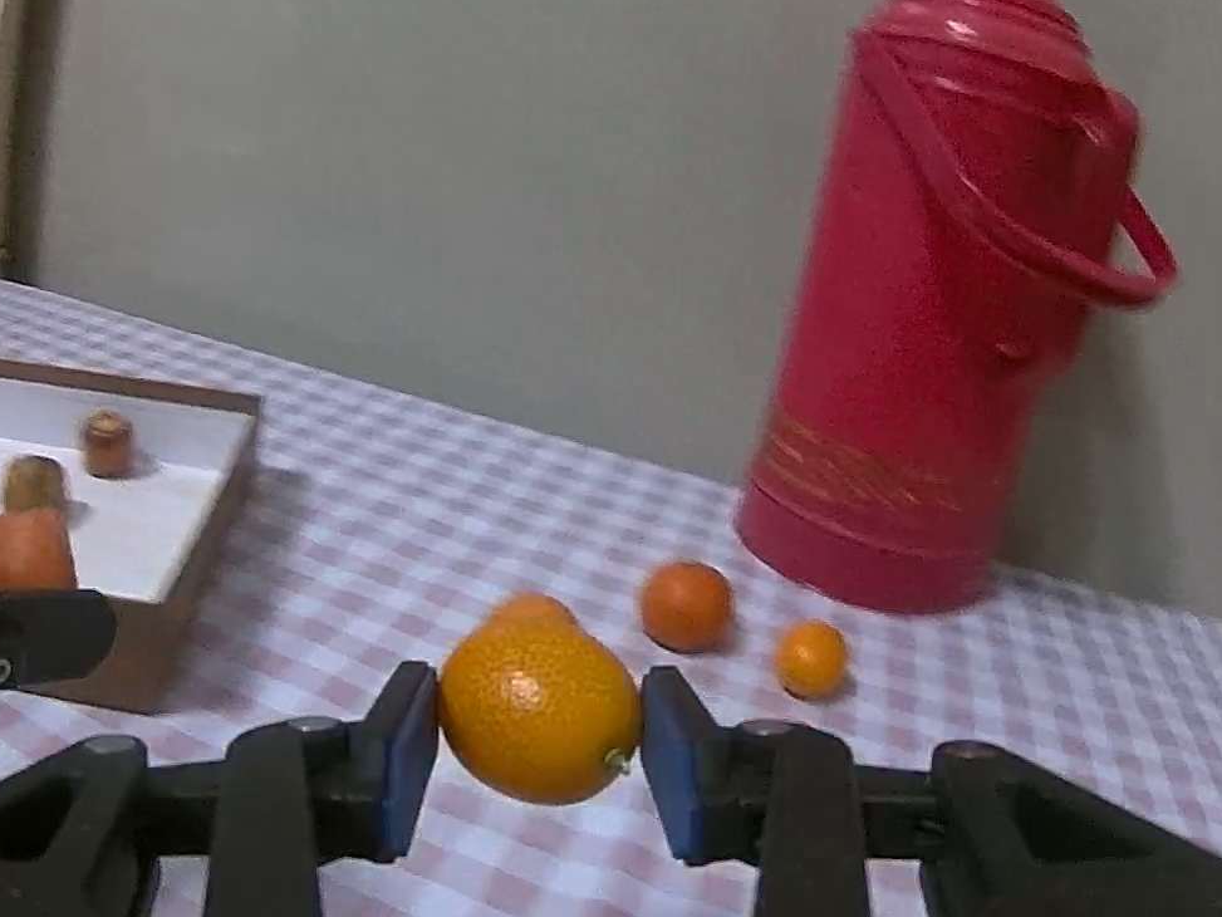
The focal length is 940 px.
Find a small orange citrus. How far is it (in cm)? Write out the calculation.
Location: (538, 709)
Edges: (540, 621), (540, 803)
Apparent size = 803 - 621 = 182 px
Real size ≈ 2.8 cm
Depth = focal length · real size / apparent size = 940 · 2.8 / 182 = 14.5 cm
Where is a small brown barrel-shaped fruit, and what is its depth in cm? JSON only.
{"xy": [106, 431], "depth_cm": 43.8}
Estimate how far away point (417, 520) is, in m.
0.476
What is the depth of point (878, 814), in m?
0.088
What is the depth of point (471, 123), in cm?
63.1
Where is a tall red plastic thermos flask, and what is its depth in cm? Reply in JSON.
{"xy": [893, 499], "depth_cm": 45.4}
